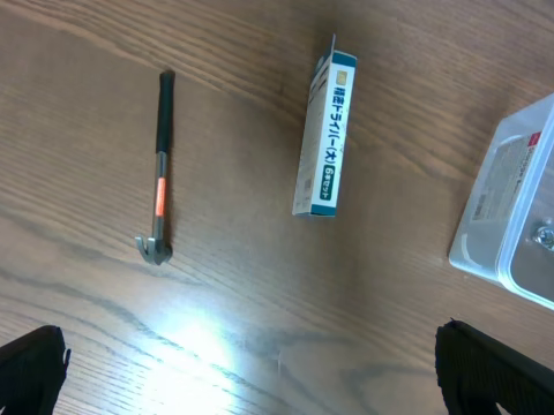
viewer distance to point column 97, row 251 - 35.2 centimetres
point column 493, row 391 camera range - 7.4 centimetres
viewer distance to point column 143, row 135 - 36.3 centimetres
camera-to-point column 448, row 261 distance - 38.7 centimetres
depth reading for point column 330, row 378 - 36.9 centimetres
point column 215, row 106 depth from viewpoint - 37.2 centimetres
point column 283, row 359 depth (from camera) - 36.5 centimetres
